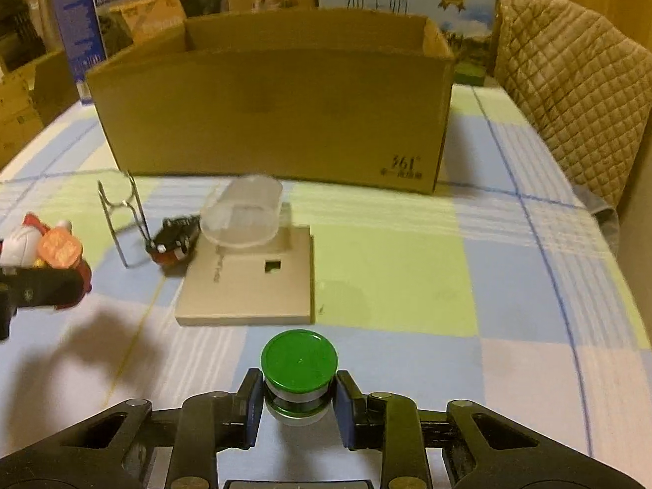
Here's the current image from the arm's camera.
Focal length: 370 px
What does the green cap measure across? Reply in plain English.
The real-world width of the green cap is close to 26 mm.
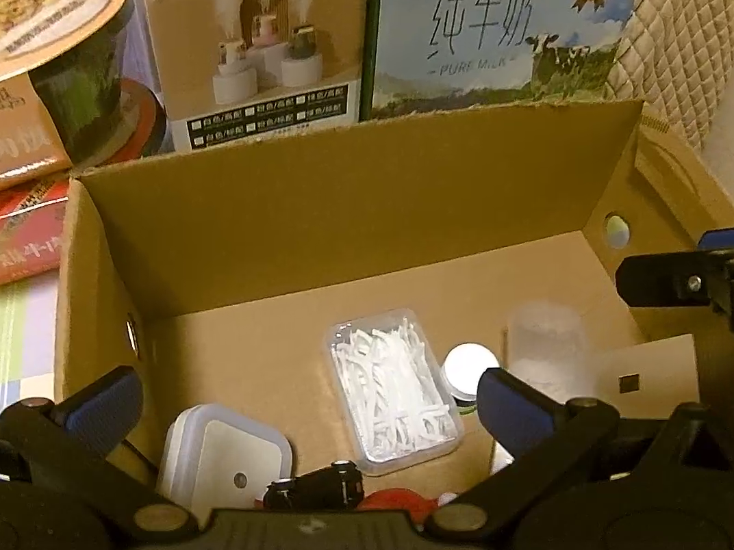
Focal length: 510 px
What does the square white container seen at (x=389, y=321) measure across? Reply in plain English.
The real-world width of the square white container seen at (x=389, y=321) is close to 56 mm.
